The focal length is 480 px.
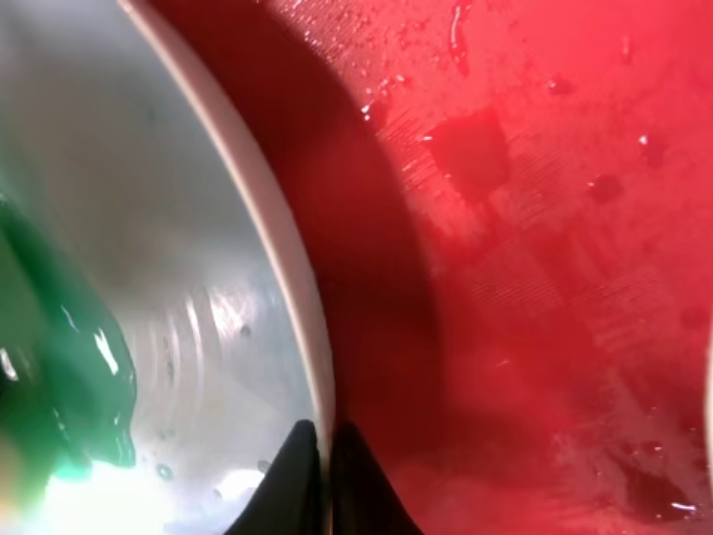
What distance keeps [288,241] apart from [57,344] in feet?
0.252

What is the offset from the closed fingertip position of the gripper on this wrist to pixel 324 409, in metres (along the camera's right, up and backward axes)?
(0.000, 0.006, -0.001)

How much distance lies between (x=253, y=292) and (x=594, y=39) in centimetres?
6.6

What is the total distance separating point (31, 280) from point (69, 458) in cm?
5.4

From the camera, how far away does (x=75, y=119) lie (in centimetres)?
9.2

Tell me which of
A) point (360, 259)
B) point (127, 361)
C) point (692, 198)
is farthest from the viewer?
point (127, 361)

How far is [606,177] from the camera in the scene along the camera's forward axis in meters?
0.068

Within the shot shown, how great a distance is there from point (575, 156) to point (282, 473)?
0.201 feet

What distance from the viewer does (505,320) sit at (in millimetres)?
80

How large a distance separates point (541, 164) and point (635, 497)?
0.058 m

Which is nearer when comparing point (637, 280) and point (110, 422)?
point (637, 280)

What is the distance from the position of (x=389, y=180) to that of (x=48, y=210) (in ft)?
0.260

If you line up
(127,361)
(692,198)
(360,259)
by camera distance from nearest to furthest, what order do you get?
(692,198)
(360,259)
(127,361)

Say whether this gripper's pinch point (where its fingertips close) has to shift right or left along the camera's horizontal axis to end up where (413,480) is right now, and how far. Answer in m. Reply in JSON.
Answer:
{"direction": "right", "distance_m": 0.018}

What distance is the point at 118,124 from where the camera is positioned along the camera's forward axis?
0.291 feet

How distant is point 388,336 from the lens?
3.54 inches

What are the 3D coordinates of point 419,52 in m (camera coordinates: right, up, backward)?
(0.009, 0.032, -0.071)

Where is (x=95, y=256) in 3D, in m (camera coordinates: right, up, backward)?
(-0.058, 0.002, -0.104)

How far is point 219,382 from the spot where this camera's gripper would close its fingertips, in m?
0.026

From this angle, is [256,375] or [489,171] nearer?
[489,171]

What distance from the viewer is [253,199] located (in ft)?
0.277

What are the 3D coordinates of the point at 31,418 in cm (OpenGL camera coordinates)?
(-9.3, -4.3, -13.1)

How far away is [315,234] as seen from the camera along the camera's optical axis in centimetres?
8.8

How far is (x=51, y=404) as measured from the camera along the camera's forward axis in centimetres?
12.9

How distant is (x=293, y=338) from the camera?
0.091 metres

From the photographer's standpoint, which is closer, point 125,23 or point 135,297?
point 125,23

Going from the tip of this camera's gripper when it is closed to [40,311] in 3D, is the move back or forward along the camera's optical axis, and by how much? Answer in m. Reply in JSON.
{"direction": "forward", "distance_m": 0.024}
